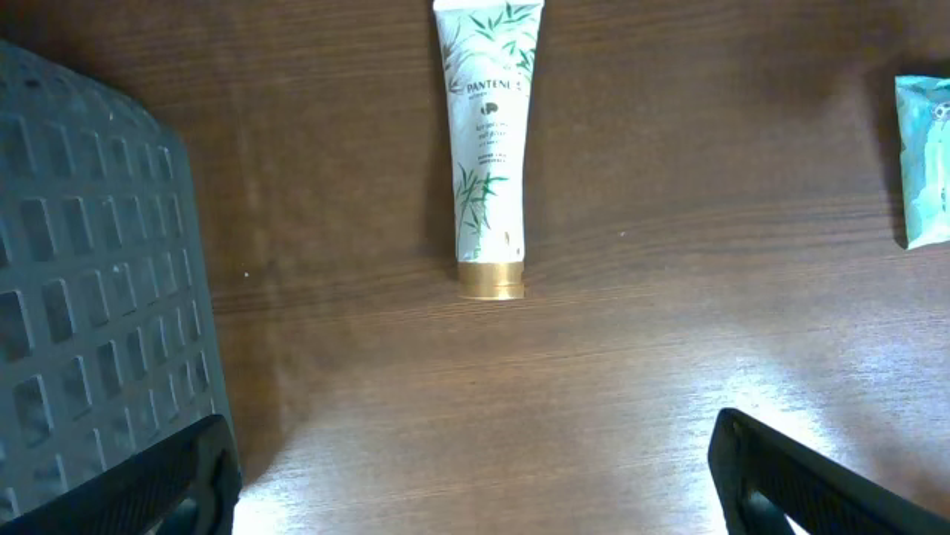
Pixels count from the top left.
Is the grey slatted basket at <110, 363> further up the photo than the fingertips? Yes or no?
Yes
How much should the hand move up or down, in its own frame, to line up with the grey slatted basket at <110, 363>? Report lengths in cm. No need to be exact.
Down by 8 cm
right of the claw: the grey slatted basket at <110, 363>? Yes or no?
No
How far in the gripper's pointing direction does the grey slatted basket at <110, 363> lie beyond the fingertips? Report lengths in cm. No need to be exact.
Around 13 cm
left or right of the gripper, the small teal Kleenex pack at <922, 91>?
Right
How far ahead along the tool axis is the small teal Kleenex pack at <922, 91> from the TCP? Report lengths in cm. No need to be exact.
Around 30 cm
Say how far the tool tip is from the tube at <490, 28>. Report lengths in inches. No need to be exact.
Around 12 in
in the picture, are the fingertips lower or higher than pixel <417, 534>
Higher
